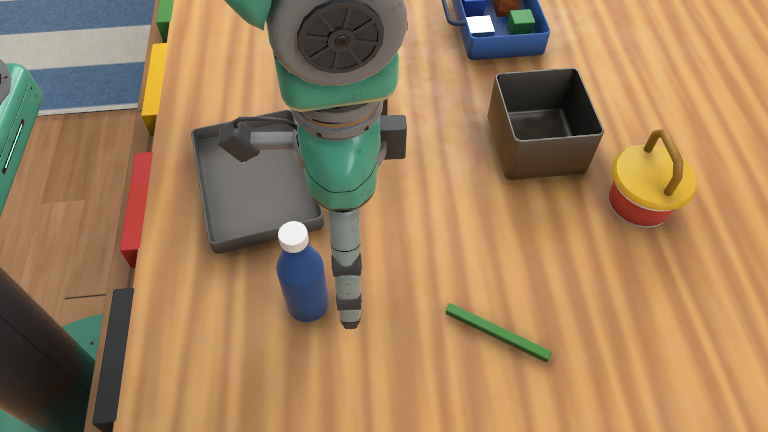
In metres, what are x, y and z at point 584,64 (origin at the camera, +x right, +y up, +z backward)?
(0.351, 0.265, -1.074)

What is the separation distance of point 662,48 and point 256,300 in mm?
834

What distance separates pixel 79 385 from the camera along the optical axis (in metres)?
1.196

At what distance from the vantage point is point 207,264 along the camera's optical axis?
2.763 feet

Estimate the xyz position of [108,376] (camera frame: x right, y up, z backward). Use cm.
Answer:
(-33.7, -19.6, -75.1)

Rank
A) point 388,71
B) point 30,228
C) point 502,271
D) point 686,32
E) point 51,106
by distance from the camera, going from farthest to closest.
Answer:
1. point 51,106
2. point 30,228
3. point 686,32
4. point 502,271
5. point 388,71

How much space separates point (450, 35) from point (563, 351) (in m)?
0.617

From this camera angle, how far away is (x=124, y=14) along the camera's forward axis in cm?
234.1

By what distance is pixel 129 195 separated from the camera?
2.984 feet

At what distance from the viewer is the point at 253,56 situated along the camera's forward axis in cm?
108.5

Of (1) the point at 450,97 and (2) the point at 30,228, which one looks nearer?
(1) the point at 450,97

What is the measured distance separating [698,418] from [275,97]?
0.766 m

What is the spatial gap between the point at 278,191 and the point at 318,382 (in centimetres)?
29.9

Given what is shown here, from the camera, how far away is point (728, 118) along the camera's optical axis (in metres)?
1.001

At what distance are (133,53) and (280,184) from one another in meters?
1.590

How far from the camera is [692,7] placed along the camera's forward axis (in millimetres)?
1166

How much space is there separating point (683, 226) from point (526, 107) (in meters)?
0.298

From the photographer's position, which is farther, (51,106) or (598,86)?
(51,106)

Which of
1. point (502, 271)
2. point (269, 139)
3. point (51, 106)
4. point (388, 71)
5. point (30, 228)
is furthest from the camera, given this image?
point (51, 106)

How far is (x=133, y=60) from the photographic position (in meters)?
2.193

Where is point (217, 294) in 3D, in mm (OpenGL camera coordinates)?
(-221, -104, -816)

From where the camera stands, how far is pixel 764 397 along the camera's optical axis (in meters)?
0.737

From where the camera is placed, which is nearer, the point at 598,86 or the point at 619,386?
the point at 619,386
